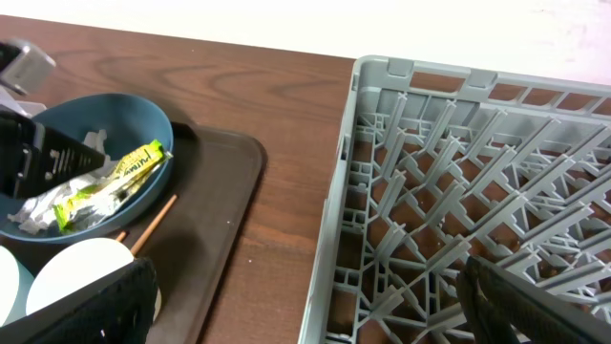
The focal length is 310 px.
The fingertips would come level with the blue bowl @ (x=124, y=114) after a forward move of 326 mm.
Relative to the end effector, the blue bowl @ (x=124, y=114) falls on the left.
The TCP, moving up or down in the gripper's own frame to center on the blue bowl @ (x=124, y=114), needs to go 30 mm down.
